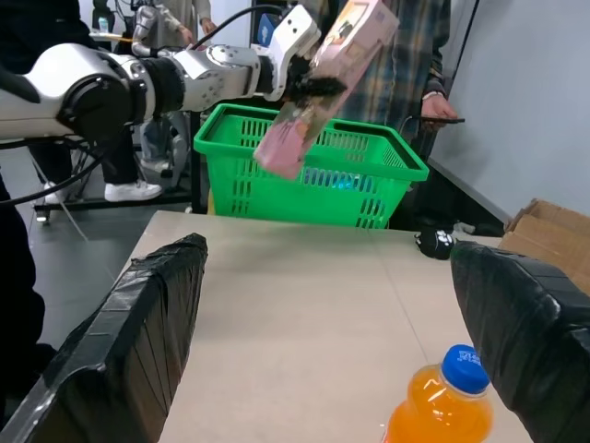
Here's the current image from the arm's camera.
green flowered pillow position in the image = Green flowered pillow not found.
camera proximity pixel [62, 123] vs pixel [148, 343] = pixel [148, 343]
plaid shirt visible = YES.
